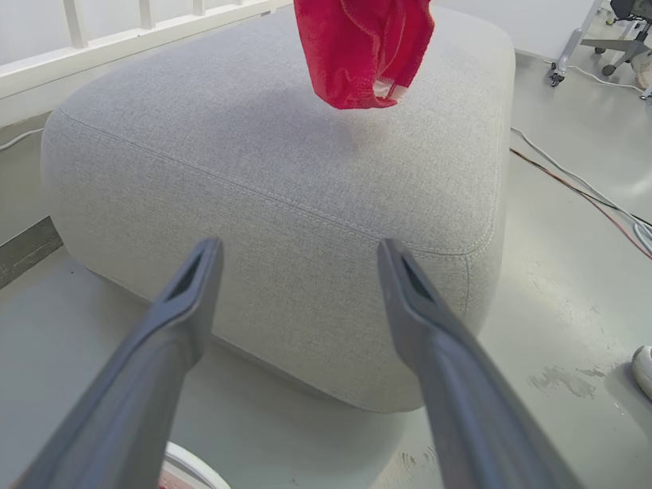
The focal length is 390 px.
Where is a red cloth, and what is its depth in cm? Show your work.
Pixel: (366, 25)
Opposite edges: (299, 32), (432, 32)
Apparent size = 432 - 299 = 133 px
Real size ≈ 11.1 cm
Depth = focal length * real size / apparent size = 390 * 11.1 / 133 = 32.5 cm
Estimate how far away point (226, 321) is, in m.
0.432
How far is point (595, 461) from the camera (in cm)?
50.5
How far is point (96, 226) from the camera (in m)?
0.444
